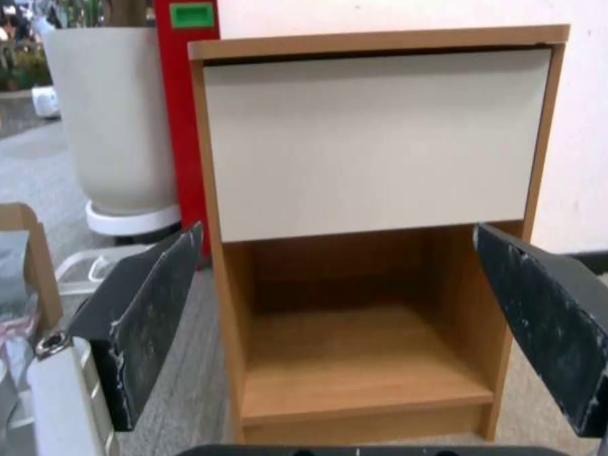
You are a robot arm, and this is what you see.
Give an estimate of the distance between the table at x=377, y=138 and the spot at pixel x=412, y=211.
79 millimeters.
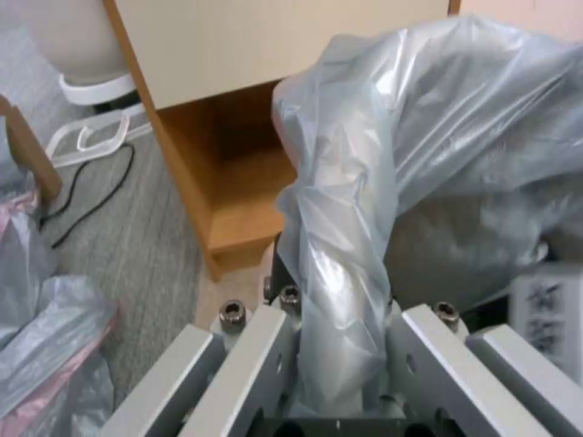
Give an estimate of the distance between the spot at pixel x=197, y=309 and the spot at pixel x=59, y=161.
643 millimeters.
